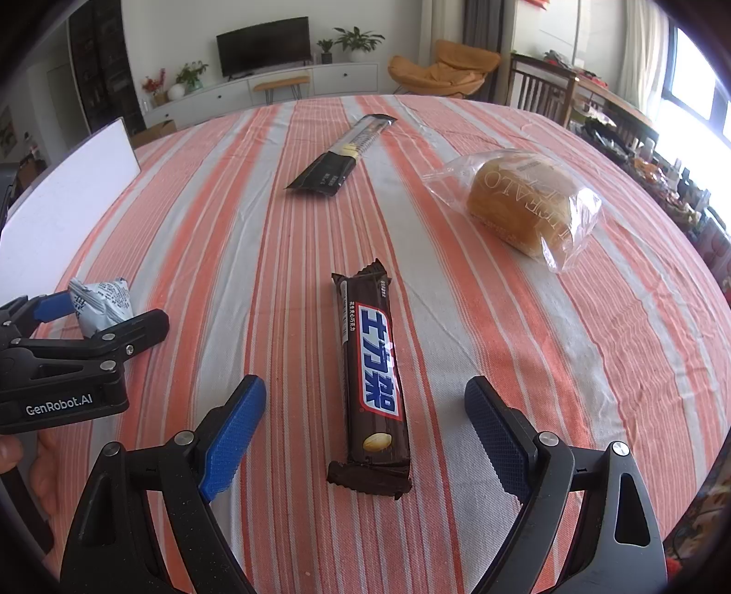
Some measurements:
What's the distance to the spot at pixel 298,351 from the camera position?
It's about 12.9 centimetres away.
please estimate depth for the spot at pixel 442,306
Roughly 14.5 centimetres from the viewpoint.
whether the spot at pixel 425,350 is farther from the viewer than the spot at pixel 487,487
yes
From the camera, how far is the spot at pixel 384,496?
Its depth is about 8.9 centimetres.
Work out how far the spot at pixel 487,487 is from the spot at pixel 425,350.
Close to 6.9 centimetres.
